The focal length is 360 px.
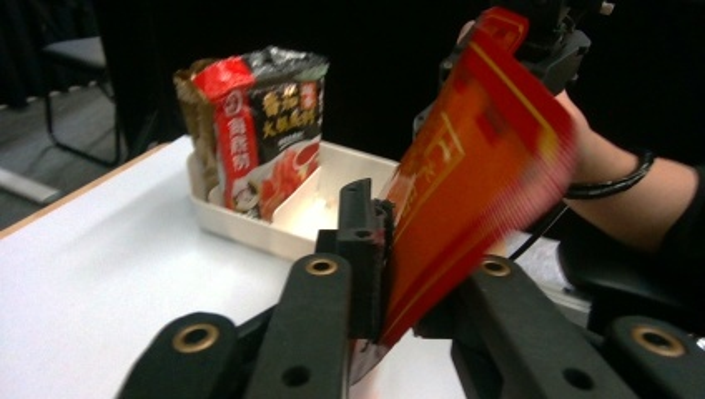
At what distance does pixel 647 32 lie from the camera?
63.7 cm

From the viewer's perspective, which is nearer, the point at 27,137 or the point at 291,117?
the point at 291,117

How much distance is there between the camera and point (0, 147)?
159.2cm

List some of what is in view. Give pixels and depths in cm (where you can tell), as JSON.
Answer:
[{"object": "tray", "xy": [250, 228], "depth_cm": 40.0}, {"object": "packet", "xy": [474, 167]}]

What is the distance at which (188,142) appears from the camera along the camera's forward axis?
0.605 m

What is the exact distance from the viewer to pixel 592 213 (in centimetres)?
36.6

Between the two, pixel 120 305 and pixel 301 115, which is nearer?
pixel 120 305

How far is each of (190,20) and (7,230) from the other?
38.17 inches

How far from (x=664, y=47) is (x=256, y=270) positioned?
30.97 inches

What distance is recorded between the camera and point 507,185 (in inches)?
2.23

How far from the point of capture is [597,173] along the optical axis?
1.069 ft

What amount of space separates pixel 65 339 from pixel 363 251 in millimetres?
350

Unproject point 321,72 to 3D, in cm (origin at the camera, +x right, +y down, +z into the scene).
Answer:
(-3.5, -14.6, 41.2)

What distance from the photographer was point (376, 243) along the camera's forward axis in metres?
0.082

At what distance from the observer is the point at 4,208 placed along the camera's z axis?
51.24 inches

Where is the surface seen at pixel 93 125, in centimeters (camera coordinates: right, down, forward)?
(-133.7, -38.5, 184.9)

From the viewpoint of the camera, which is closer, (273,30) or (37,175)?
(273,30)

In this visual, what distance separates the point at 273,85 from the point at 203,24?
0.956 m
